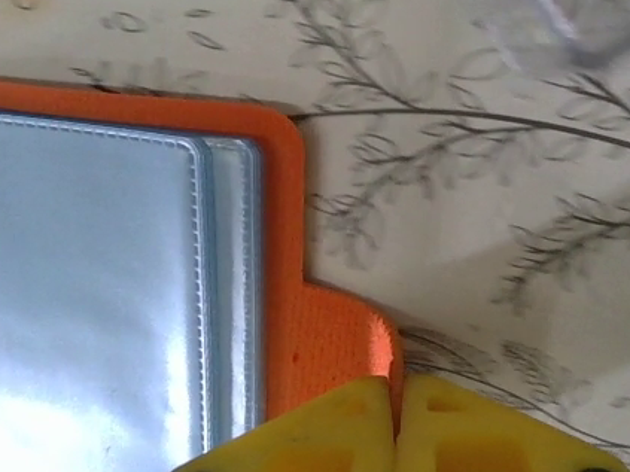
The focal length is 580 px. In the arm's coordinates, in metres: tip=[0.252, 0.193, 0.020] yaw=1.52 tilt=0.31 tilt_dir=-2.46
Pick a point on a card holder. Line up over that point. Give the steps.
Card holder: at (87, 356)
Spot straight below the gripper: (405, 375)
Offset right in the image ≈ -0.060 m
Offset up in the image ≈ 0.001 m
Image right, in the arm's axes = (cos(yaw), sin(yaw)) = (cos(1.52), sin(1.52)) = (0.051, 0.999)
Image up, in the arm's axes = (-sin(yaw), cos(yaw)) = (-0.999, 0.051)
Move = offset right · image right + offset up · image up = -0.060 · (0.051, 0.999) + 0.001 · (-0.999, 0.051) = (-0.004, -0.060) m
Target = tip + move = (0.252, 0.193) + (-0.004, -0.060) = (0.248, 0.133) m
Distance to move = √((-0.004)² + (-0.060)²) = 0.060 m
Lined up to begin with (within 0.02 m)? 0.060 ≥ 0.02, so no
